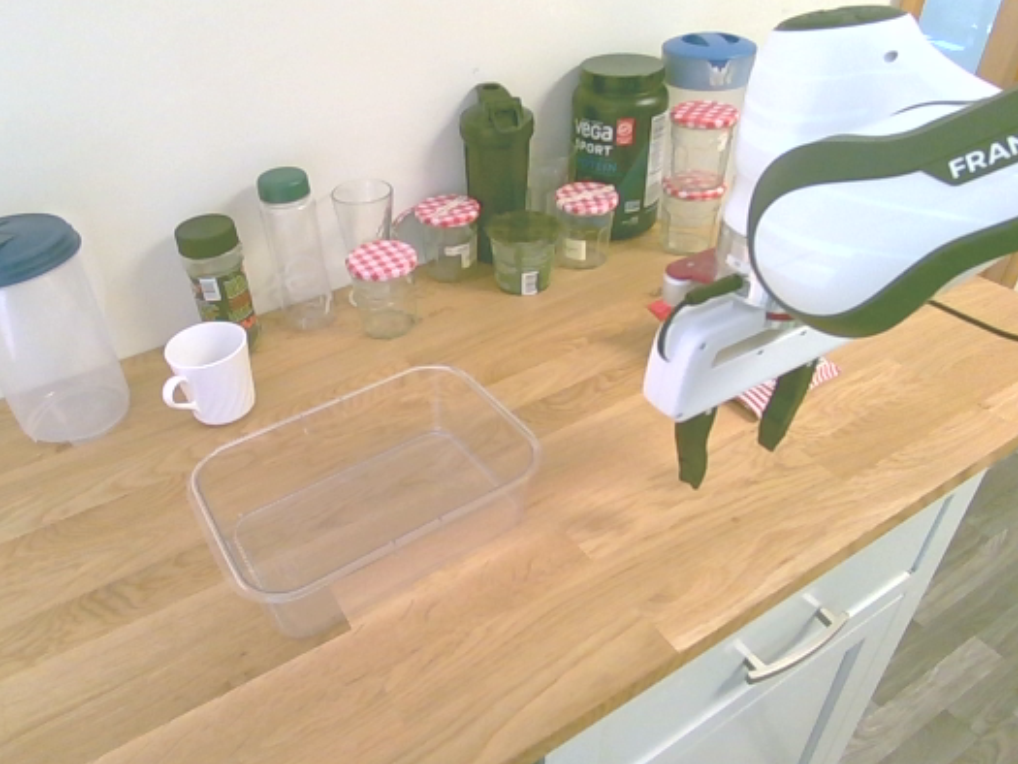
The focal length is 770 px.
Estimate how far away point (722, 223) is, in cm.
51.9
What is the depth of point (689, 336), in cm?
50.5
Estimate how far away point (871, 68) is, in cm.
41.7
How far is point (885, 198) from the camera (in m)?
0.34
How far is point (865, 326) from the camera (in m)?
0.37
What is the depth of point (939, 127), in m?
0.32
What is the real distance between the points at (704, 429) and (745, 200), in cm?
17.3
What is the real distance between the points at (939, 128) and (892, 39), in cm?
12.3
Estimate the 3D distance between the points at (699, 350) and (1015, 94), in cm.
23.6
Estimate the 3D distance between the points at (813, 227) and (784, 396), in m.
0.29
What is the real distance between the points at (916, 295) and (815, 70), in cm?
15.3
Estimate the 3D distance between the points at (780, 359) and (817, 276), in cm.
21.1
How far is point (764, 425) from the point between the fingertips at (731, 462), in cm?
4.4
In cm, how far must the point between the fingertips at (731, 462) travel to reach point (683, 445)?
6.7
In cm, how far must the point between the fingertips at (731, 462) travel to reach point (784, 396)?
6.8
